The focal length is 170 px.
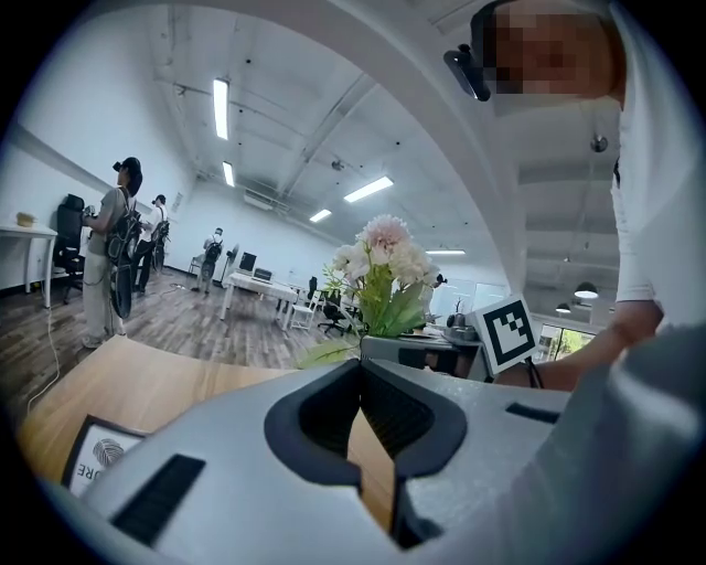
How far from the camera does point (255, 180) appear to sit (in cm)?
404.7

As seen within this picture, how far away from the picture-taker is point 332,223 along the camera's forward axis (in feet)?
18.14

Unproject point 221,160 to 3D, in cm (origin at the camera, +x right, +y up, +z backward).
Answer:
(-345.2, 308.9, -305.8)

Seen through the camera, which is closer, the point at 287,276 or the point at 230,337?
the point at 230,337

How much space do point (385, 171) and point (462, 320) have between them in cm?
362.6

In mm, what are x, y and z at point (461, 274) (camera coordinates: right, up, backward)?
(3411, 195, -4854)

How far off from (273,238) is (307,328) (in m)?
3.29

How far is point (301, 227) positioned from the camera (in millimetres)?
5357

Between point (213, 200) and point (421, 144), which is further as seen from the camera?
point (213, 200)

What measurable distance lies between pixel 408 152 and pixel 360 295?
3.21 metres

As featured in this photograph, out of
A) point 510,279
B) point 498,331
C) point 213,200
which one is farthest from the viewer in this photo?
point 213,200

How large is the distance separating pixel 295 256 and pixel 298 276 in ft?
2.21

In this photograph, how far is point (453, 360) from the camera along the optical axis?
14.8 cm

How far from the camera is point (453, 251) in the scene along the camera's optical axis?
13.437 ft

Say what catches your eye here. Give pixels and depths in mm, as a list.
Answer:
- flowers [381, 276]: 191 mm

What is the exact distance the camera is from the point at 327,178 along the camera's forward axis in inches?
142.23

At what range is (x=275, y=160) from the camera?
3116 millimetres

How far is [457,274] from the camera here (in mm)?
4972
